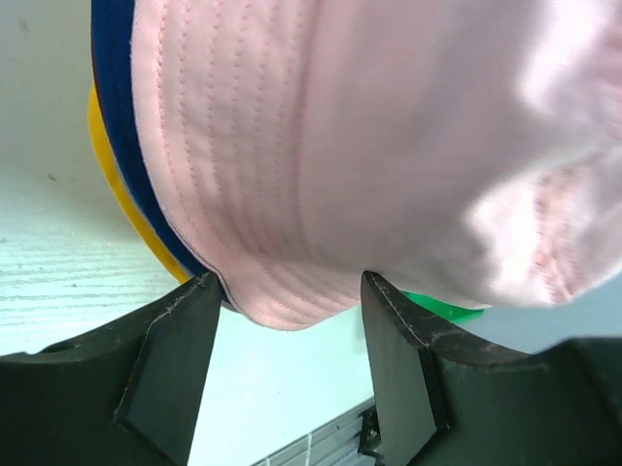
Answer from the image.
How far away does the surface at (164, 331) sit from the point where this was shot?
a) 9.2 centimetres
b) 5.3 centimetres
a
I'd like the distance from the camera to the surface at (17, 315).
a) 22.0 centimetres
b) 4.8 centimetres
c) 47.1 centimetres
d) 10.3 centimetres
a
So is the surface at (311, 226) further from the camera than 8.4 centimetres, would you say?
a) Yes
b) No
a
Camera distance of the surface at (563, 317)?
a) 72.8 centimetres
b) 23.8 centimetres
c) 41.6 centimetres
a
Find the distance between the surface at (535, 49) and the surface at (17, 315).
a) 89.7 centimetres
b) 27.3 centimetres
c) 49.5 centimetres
b
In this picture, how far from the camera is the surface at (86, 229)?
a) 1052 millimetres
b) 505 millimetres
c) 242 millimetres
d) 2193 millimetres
c
